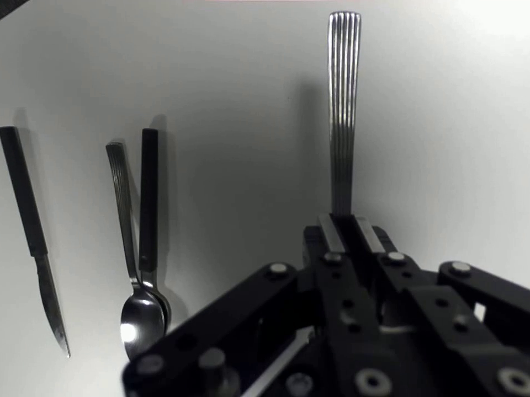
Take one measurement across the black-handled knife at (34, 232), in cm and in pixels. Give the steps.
Actual size: about 21.3 cm
Endpoints: (7, 126), (65, 352)
Apparent size = sqrt((65 - 7)^2 + (352 - 126)^2) = 233 px
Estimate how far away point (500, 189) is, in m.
0.230
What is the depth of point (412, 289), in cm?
10.1
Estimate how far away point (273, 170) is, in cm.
26.2
